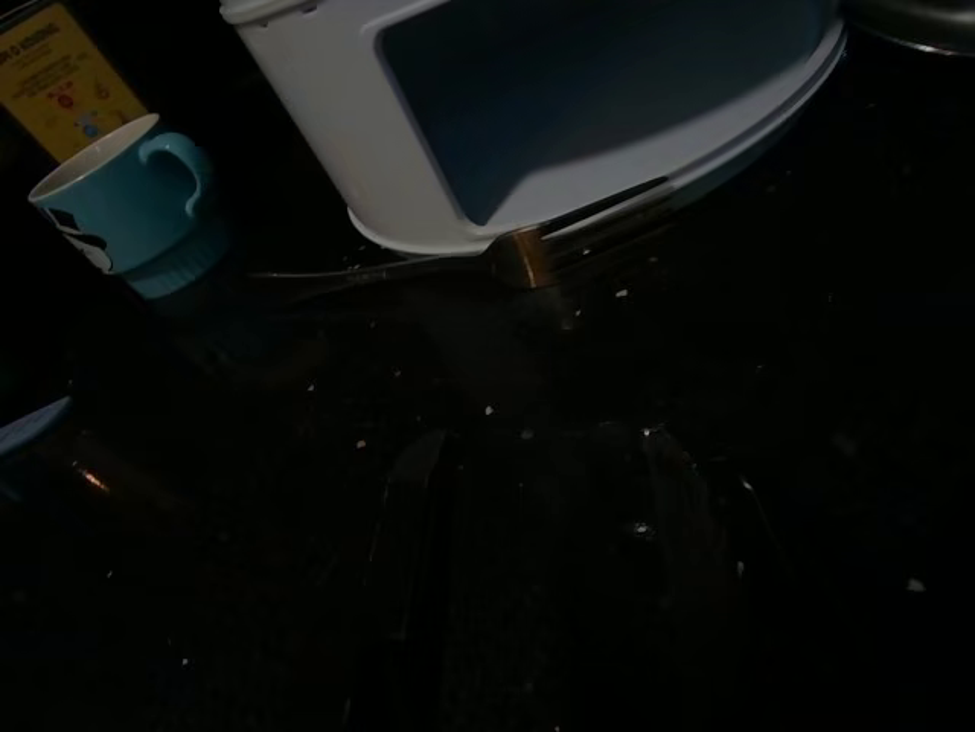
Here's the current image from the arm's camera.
> the blue mug at pixel (130, 200) broader than 5.9 cm
Answer yes or no.
yes
> Find the depth of the blue mug at pixel (130, 200).
approximately 32.7 cm
